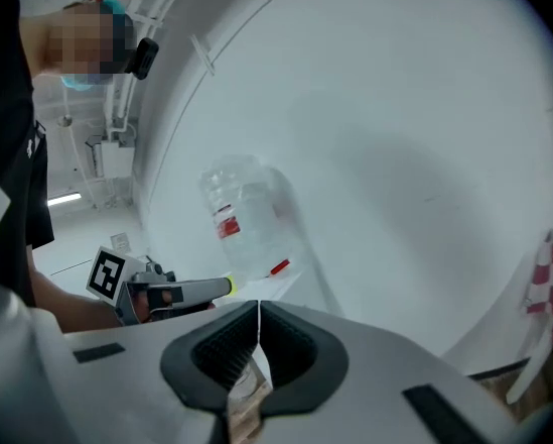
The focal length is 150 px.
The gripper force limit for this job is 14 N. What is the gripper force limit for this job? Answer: The gripper force limit is 14 N.
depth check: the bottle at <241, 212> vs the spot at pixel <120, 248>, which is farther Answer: the spot at pixel <120, 248>
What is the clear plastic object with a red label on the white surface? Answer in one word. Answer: Bottle
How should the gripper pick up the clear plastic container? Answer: Grip it gently around its body so the thin plastic doesn't get crushed.
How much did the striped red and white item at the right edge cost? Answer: I can't tell its price from the photo.
